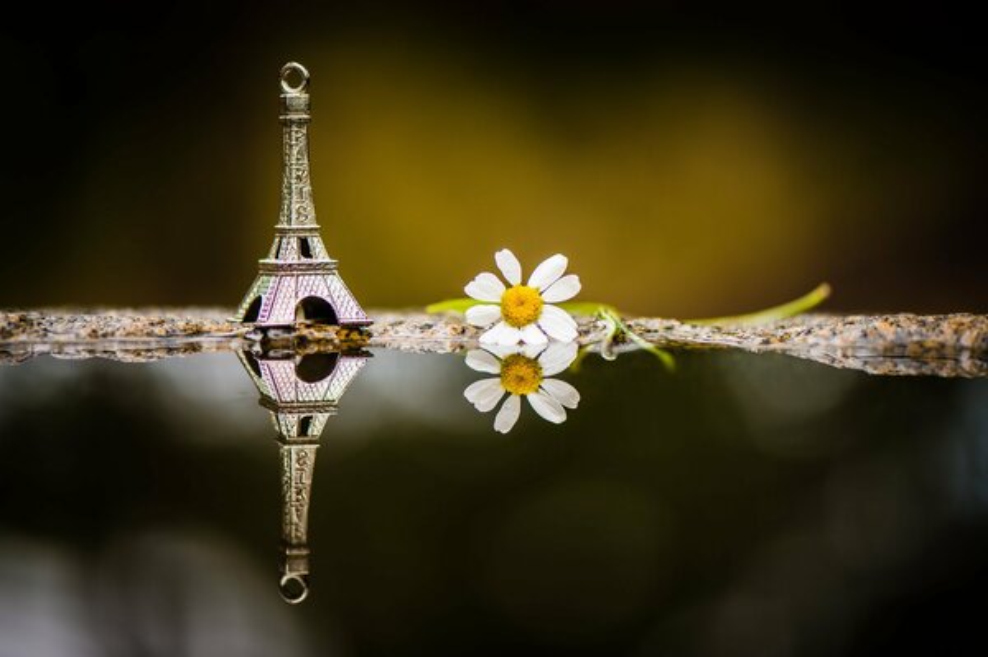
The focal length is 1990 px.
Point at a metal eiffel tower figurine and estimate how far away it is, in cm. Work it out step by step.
Position in the image: (297, 239)
Opposite edges: (293, 65), (297, 321)
Size in the image = √((297 − 293)² + (321 − 65)²) = 256 px
True size ≈ 4.7 cm
Depth = focal length × true size ÷ size in the image = 1990 × 4.7 ÷ 256 = 36.5 cm
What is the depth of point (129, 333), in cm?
36.8
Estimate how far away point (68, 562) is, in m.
0.221
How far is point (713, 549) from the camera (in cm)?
22.3
